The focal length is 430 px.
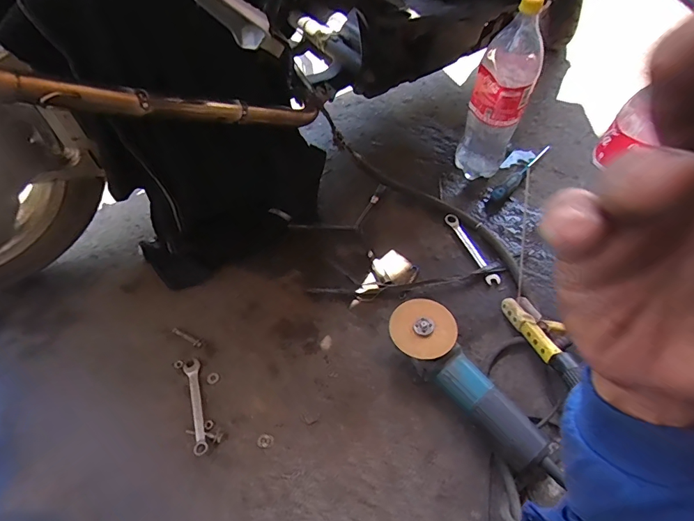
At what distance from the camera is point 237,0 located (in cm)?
39.6

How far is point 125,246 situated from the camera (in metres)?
0.781

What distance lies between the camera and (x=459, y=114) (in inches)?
37.67

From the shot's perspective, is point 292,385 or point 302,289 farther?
point 302,289

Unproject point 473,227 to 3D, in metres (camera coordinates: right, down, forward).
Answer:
(0.240, -0.062, 0.808)

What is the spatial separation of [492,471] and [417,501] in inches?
4.43

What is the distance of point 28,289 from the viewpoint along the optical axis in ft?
2.480

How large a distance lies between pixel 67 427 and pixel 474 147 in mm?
827

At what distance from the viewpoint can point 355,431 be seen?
2.017 ft

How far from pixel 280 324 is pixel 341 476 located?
24.6 cm

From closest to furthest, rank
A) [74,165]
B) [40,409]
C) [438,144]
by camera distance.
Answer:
[74,165], [40,409], [438,144]

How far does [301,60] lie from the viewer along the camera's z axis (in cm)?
107.2

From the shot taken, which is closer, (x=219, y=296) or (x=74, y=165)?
(x=74, y=165)

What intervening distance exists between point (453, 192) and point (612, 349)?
72.4 cm

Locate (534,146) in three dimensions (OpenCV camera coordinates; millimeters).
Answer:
(426, -258, 970)

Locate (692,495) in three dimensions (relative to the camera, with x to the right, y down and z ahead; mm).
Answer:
(161, 110, 199)

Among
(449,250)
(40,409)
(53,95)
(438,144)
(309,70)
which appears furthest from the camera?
(309,70)

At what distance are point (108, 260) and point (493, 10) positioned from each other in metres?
0.833

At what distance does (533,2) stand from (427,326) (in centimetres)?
49.1

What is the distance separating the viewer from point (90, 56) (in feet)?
1.406

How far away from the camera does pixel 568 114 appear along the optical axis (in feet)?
3.316

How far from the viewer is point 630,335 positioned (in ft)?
0.529
